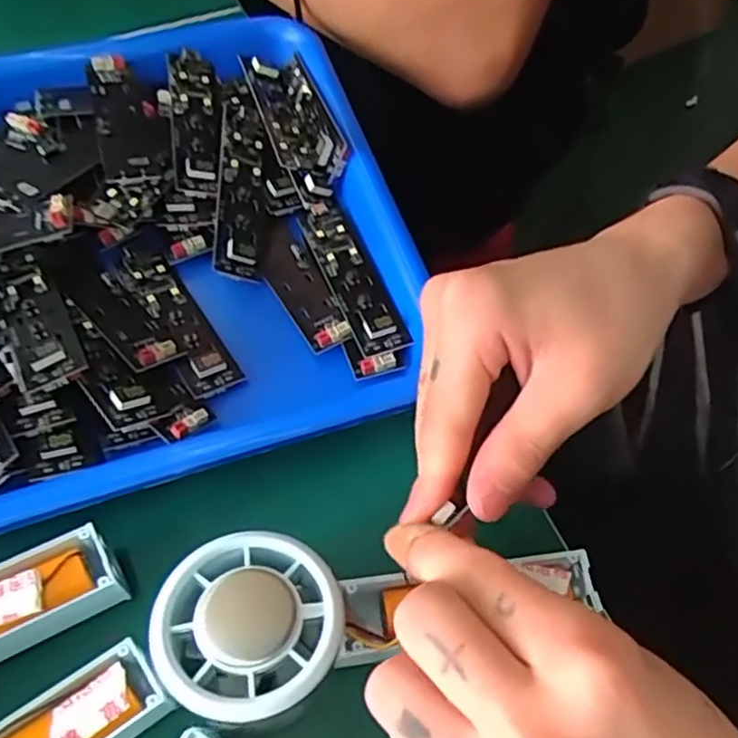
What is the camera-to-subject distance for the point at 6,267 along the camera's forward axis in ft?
1.05

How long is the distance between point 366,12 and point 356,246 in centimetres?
13.9

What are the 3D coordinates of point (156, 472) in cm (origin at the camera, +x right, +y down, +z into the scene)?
(-7.9, 4.0, 26.6)

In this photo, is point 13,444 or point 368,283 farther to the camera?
point 368,283

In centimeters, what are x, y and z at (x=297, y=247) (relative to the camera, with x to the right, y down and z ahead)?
(-3.3, -5.7, 33.4)

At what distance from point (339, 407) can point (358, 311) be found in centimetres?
5.4

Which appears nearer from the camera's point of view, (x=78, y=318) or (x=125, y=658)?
(x=125, y=658)

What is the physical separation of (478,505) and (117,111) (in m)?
0.28

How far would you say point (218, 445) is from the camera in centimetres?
27.1

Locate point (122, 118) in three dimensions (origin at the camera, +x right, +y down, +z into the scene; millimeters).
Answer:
(-121, -125, 363)

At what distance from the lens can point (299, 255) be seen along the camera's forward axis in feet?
1.10

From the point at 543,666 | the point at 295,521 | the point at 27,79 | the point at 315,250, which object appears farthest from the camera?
the point at 27,79

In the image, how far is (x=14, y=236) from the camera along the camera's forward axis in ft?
1.02

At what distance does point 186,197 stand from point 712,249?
239mm

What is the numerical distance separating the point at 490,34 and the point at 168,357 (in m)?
0.25

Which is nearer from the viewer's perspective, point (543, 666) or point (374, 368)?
point (543, 666)

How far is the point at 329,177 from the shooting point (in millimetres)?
353

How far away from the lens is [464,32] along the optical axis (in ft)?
1.24

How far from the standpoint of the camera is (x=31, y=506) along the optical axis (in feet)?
0.86

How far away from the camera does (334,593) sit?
0.728ft

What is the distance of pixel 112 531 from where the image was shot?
28.9 centimetres

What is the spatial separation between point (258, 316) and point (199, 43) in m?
0.16

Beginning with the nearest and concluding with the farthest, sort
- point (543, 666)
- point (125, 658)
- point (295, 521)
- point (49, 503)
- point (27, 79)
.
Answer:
point (543, 666)
point (125, 658)
point (49, 503)
point (295, 521)
point (27, 79)
